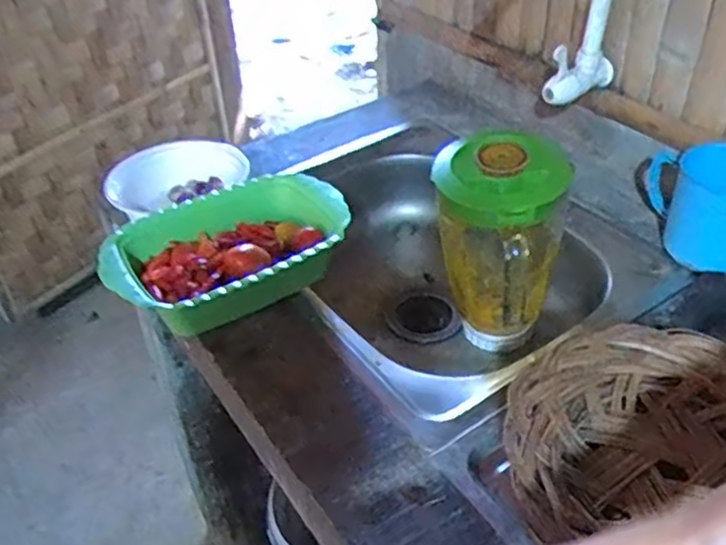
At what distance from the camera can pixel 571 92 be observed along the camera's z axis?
33.51 inches

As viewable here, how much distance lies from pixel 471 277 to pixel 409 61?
0.548 meters

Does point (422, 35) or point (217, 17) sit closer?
point (422, 35)

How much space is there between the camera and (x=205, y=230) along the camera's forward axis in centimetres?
81.0

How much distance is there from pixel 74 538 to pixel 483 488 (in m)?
1.356

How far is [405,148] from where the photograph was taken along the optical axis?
1.036 m

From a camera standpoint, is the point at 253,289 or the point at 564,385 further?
the point at 253,289

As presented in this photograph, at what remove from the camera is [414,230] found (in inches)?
41.12

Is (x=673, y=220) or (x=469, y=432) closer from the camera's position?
(x=469, y=432)

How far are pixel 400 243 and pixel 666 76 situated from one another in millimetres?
432

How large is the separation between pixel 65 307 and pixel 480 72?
1629mm

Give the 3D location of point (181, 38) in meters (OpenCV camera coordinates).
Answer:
(-0.508, -0.654, 1.886)

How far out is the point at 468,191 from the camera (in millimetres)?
726

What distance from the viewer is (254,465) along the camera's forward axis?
4.101ft

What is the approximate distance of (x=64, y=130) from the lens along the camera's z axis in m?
1.824

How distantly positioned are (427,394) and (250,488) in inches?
29.77

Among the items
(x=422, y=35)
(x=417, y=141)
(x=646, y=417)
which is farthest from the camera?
(x=422, y=35)

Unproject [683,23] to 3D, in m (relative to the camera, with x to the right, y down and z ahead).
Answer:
(0.371, -0.289, 0.781)

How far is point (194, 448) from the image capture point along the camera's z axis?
1.189m

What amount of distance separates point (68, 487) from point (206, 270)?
1190 millimetres

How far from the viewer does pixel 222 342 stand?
711 millimetres

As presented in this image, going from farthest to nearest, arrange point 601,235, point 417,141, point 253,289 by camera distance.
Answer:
point 417,141, point 601,235, point 253,289

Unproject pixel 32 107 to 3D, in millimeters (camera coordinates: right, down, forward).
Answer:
(-838, -418, 1711)
